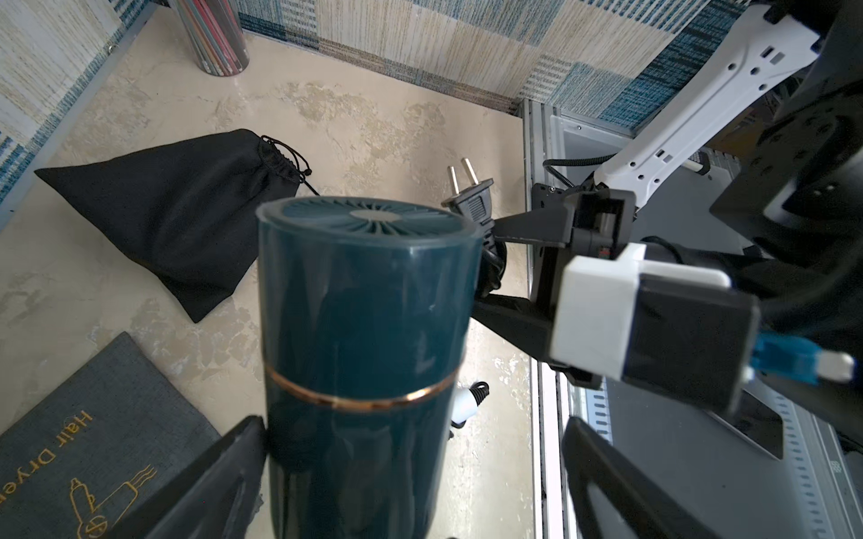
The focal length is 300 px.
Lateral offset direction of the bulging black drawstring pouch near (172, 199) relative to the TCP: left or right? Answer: left
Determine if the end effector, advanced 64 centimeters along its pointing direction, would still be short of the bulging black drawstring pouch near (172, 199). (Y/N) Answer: N
